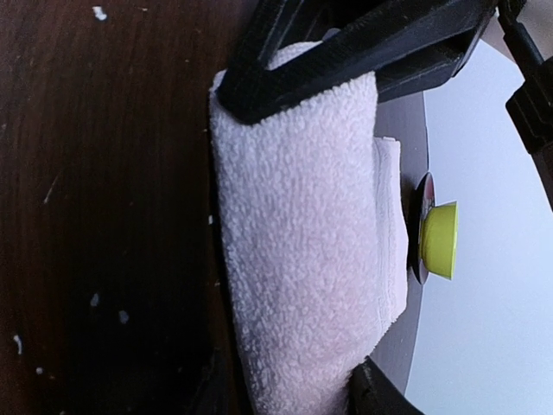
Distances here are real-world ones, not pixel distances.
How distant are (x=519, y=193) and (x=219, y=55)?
0.548m

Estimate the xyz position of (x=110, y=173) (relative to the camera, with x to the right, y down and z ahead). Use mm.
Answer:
(-43, -8, 65)

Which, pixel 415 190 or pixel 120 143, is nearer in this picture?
pixel 120 143

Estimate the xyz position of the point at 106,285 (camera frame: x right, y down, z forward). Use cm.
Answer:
(-4.5, 2.1, 6.4)

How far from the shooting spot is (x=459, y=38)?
0.076 m

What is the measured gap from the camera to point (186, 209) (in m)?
0.086

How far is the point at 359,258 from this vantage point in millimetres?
80

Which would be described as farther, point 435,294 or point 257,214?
point 435,294

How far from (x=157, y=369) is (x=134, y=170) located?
0.196 ft

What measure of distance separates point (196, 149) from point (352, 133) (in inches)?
1.86

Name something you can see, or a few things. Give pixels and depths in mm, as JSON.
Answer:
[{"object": "roll", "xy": [302, 259], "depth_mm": 77}]

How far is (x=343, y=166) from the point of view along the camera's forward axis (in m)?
0.078

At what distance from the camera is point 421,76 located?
84 millimetres

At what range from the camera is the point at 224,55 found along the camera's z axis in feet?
0.311

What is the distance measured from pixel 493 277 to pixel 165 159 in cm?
57.3

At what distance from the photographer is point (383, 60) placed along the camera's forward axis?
70mm

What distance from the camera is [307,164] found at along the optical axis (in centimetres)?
7.8

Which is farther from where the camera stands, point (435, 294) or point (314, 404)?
point (435, 294)
